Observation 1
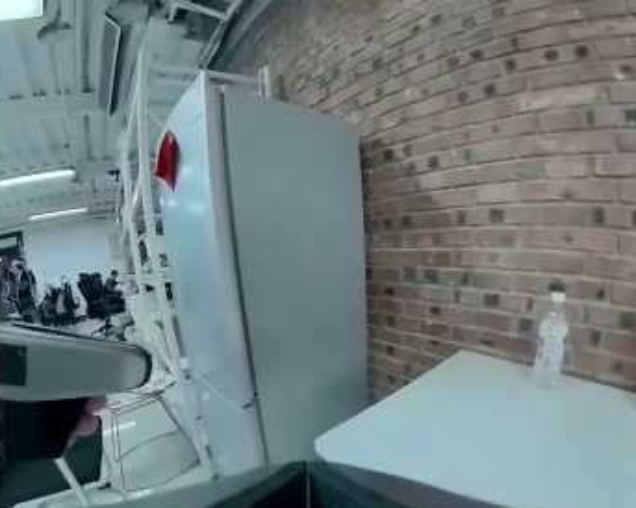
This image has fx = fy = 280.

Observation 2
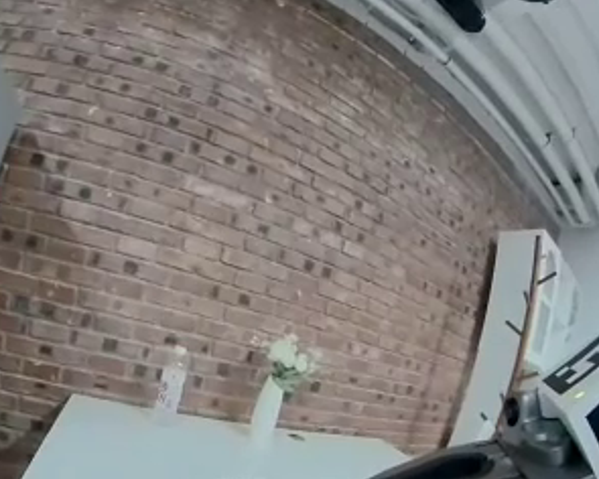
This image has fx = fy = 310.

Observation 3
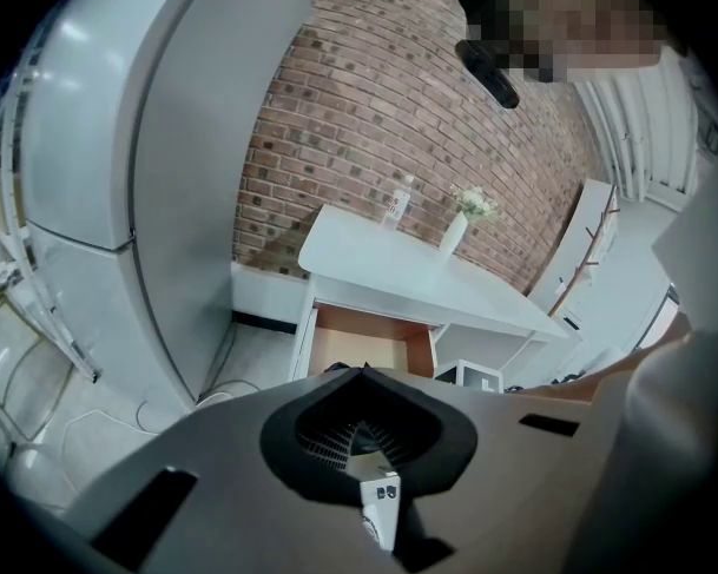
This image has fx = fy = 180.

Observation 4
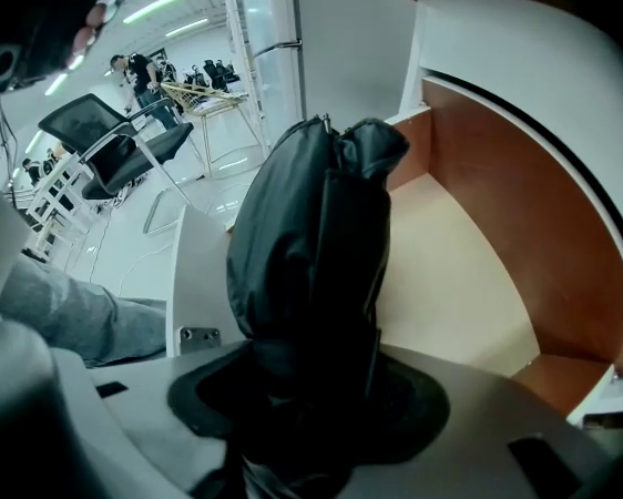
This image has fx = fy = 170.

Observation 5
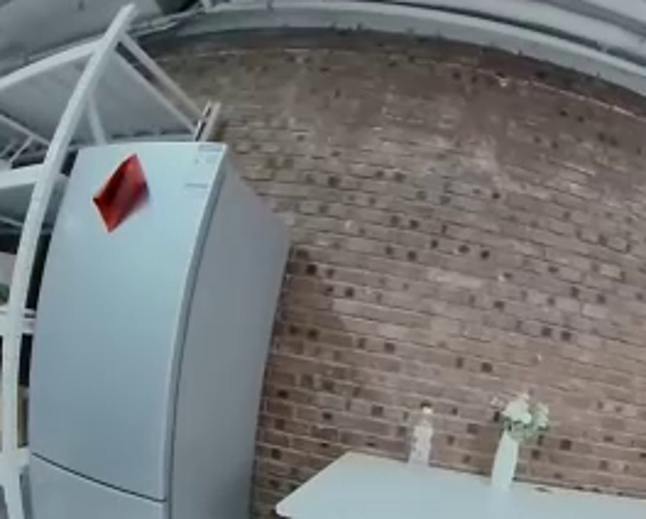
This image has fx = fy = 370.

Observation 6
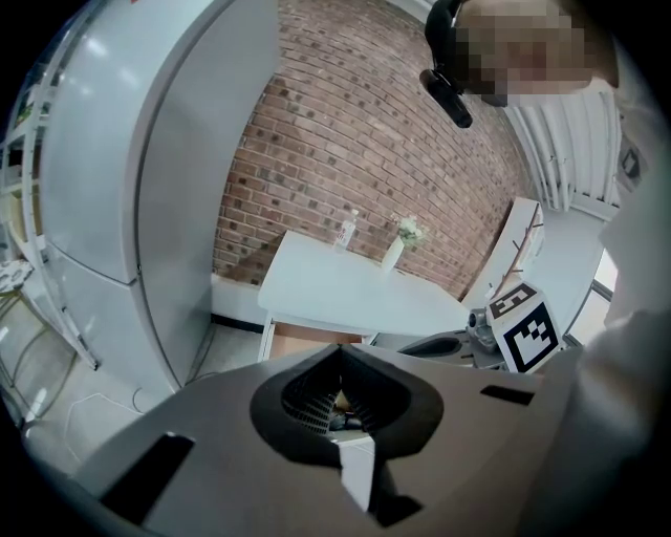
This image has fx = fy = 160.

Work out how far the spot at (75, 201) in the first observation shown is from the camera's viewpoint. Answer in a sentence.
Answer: Seen from the camera, the spot at (75, 201) in the first observation shown lies at a depth of 4279 millimeters.
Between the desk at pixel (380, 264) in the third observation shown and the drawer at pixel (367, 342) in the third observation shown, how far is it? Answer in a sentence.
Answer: Going straight from the drawer at pixel (367, 342) in the third observation shown to the desk at pixel (380, 264) in the third observation shown covers 226 millimeters.
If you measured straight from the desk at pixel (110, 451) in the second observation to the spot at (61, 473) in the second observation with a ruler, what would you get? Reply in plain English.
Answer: Straight-line distance, the desk at pixel (110, 451) in the second observation to the spot at (61, 473) in the second observation: 141 millimeters.
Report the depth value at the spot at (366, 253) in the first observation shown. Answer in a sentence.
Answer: Along the camera's viewing axis, the spot at (366, 253) in the first observation shown is 1065 millimeters out.
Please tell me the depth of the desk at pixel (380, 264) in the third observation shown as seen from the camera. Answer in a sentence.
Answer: Seen from the camera, the desk at pixel (380, 264) in the third observation shown lies at a depth of 304 millimeters.
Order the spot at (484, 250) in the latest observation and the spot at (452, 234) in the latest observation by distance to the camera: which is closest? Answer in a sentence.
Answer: Weighing the spot at (484, 250) in the latest observation against the spot at (452, 234) in the latest observation for camera distance, the nearer is the spot at (452, 234) in the latest observation.
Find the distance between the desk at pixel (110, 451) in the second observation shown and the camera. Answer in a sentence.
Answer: The desk at pixel (110, 451) in the second observation shown sits 436 millimeters from the camera.
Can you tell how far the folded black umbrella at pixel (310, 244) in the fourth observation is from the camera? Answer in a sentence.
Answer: The z-distance from the camera to the folded black umbrella at pixel (310, 244) in the fourth observation is 69 millimeters.
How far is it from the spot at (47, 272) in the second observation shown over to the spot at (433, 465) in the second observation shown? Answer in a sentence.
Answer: The vector from the spot at (47, 272) in the second observation shown to the spot at (433, 465) in the second observation shown has a length of 910 millimeters.
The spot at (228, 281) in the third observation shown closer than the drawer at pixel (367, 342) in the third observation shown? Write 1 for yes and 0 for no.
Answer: 0
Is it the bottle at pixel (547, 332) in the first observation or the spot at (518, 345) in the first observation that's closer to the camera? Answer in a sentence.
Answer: Comparing the bottle at pixel (547, 332) in the first observation with the spot at (518, 345) in the first observation, the nearer to the camera is the bottle at pixel (547, 332) in the first observation.
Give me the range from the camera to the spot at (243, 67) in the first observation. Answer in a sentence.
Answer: The spot at (243, 67) in the first observation lies at roughly 1667 millimeters from the camera.
